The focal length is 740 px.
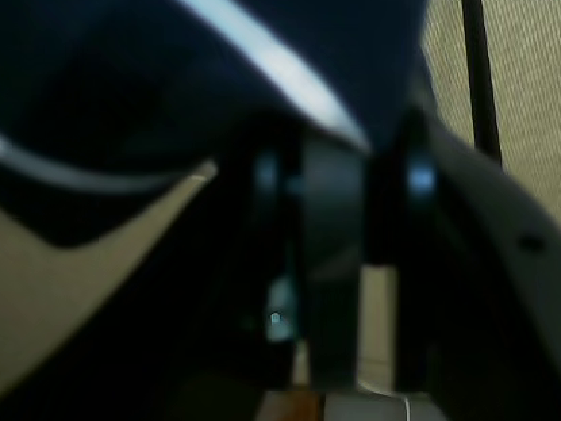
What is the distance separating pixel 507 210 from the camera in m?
0.082

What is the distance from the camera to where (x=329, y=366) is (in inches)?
3.86

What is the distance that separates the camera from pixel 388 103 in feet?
0.311

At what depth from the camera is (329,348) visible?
97mm

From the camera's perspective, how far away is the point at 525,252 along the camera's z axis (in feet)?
0.249
